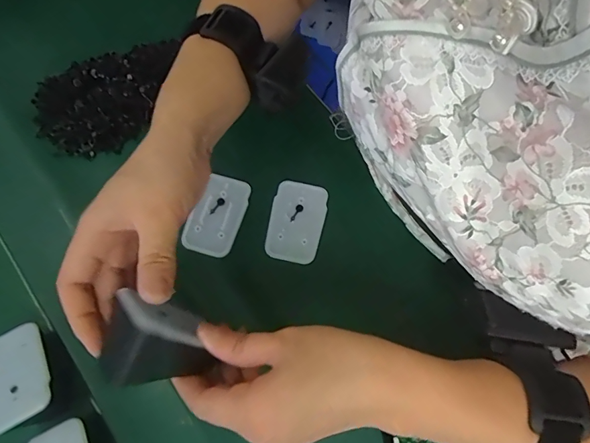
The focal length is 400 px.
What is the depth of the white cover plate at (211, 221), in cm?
34.6
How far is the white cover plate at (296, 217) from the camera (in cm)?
34.6
